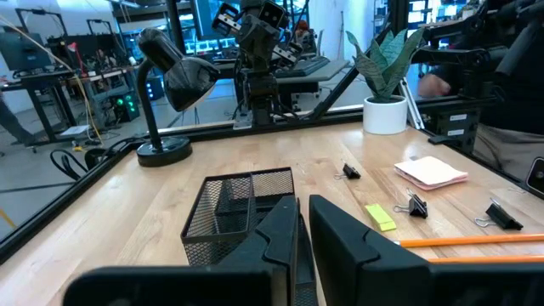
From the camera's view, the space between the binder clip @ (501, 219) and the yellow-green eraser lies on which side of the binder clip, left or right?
Left

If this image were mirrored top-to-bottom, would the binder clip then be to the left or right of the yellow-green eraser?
Right

